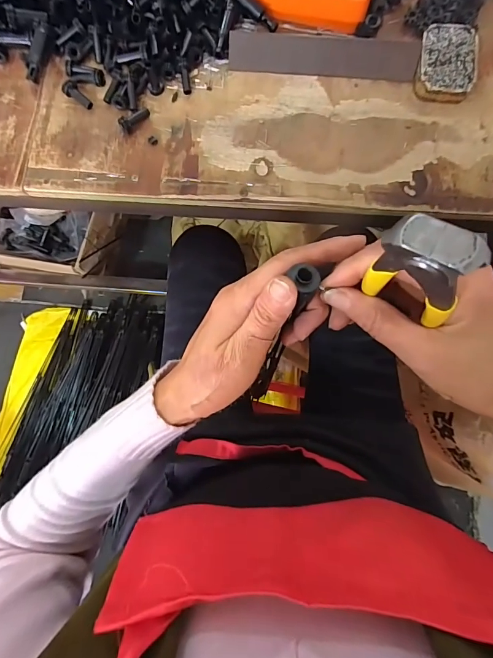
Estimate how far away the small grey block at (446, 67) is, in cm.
42.1
